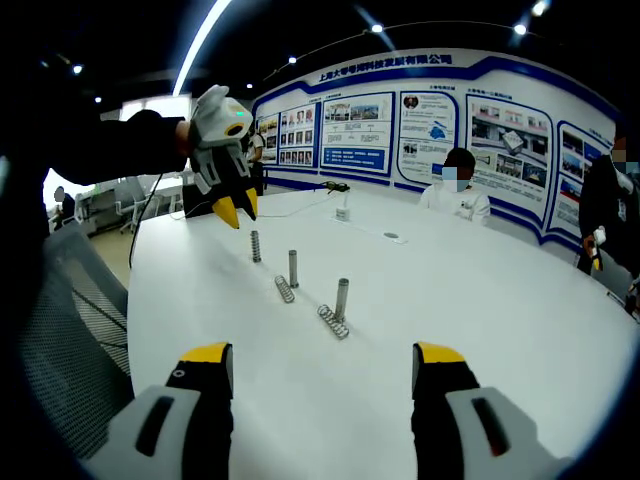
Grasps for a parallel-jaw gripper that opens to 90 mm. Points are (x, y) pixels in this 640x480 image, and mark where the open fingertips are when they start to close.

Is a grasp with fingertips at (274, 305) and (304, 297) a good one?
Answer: Yes

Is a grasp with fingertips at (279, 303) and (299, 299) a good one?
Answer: Yes

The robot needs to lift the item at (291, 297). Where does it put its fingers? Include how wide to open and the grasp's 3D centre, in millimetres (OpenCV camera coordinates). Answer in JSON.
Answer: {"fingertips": [[274, 276], [296, 309]], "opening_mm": 90, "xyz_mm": [-57, 62, 295]}

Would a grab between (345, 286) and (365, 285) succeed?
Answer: No

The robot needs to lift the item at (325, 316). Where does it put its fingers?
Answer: [[317, 298], [364, 311]]

